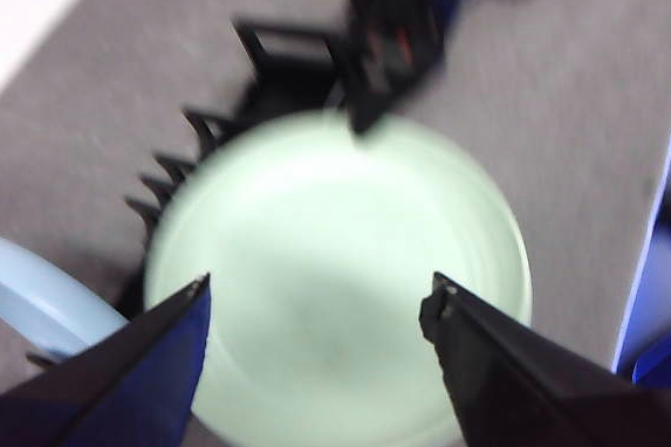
1. Which side of the image is free of the blue plate at (19, 295), right or left?
Right
2. If something struck the blue plate at (19, 295) on its left as seen in the photo, would the blue plate at (19, 295) move toward the edge or the middle of the frame?
The middle
